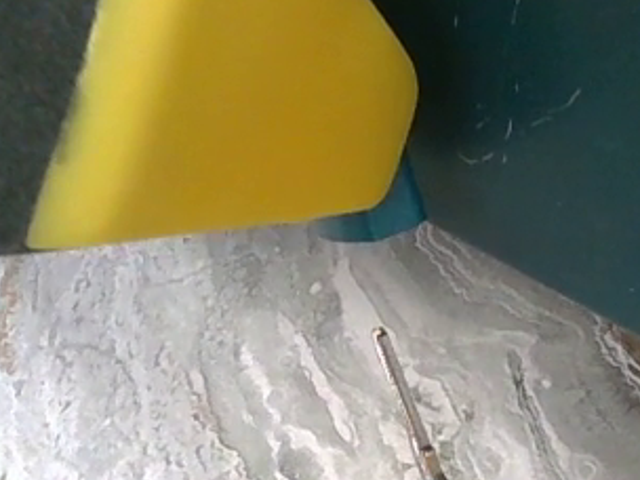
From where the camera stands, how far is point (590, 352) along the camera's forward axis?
14.0 centimetres

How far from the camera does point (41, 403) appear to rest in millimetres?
186

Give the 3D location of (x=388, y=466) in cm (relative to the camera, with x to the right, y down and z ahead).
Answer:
(1.2, 4.0, 14.6)

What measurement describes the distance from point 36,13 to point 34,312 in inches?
6.14

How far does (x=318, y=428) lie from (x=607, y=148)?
9.0 centimetres

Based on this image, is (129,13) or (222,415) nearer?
(129,13)

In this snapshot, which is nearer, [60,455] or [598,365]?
[598,365]

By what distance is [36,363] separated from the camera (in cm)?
19.3

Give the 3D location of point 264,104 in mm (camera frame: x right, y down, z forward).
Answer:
(-5, -12, 73)

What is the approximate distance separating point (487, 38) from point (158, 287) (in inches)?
4.66

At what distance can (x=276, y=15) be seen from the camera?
0.229 feet

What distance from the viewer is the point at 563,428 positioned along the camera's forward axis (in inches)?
5.35

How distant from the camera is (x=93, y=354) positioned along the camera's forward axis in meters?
0.187

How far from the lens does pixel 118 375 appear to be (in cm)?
18.1

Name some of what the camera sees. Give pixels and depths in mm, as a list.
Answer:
- key [415,424]: 146 mm

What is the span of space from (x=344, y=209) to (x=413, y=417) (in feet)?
0.220

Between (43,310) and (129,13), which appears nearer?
(129,13)

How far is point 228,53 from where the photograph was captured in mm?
66
